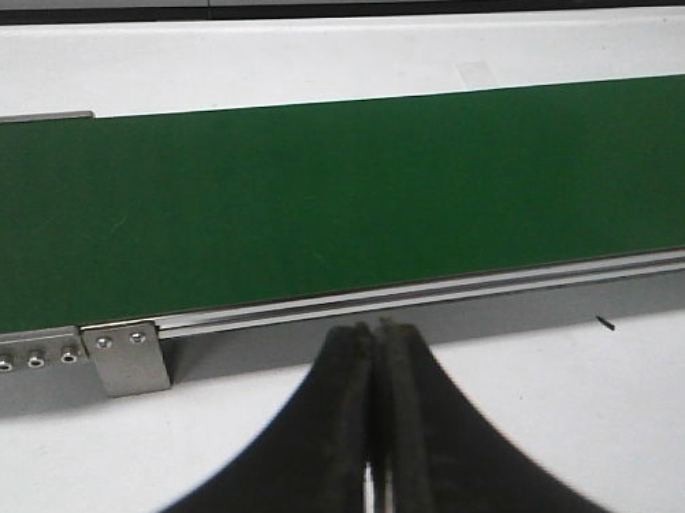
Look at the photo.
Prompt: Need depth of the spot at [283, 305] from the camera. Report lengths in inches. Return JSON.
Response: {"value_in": 13.6}

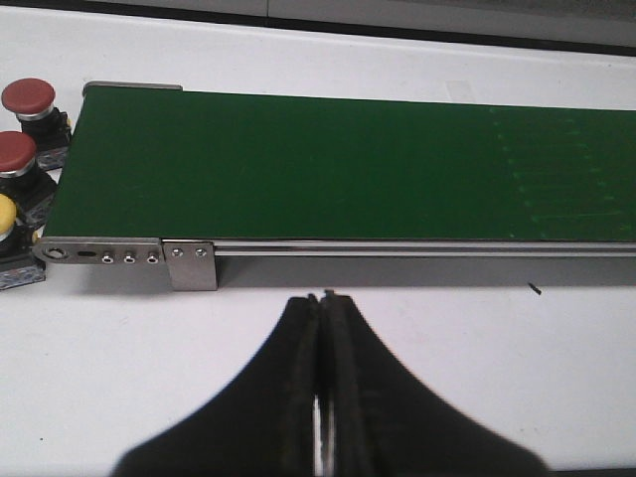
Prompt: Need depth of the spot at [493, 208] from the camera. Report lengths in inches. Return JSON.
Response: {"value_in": 14.9}

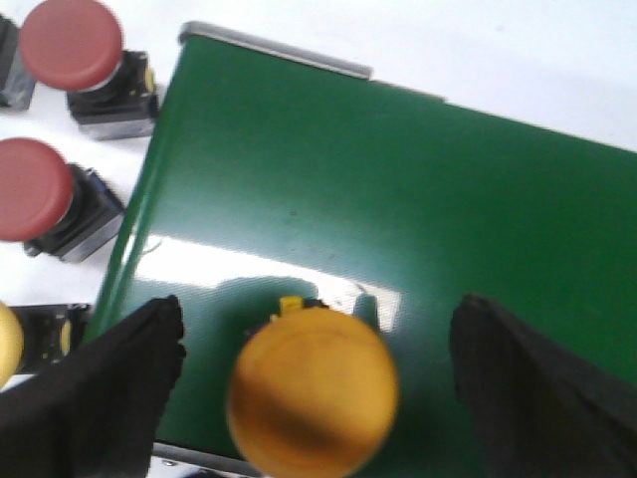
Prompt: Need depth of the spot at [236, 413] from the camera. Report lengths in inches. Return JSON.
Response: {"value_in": 5.1}

